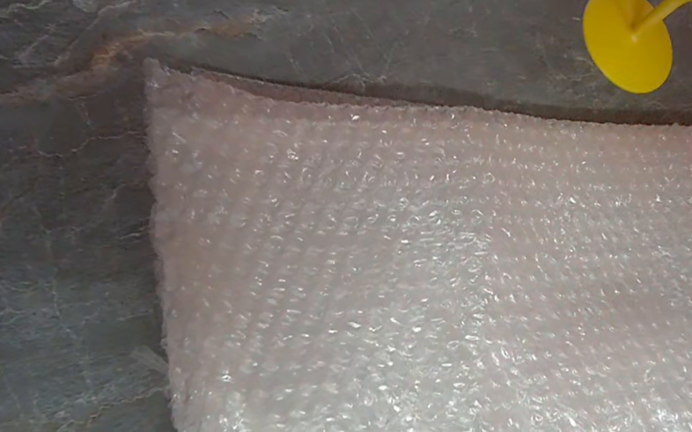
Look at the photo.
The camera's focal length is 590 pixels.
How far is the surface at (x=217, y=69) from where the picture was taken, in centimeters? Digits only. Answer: 31.8
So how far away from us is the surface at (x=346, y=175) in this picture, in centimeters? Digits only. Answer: 28.5
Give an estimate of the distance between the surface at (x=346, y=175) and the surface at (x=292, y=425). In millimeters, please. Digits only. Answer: 108
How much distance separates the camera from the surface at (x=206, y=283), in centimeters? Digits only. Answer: 25.6
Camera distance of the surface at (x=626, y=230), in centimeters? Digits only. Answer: 32.3
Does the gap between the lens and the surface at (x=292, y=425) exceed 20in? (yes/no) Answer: No.
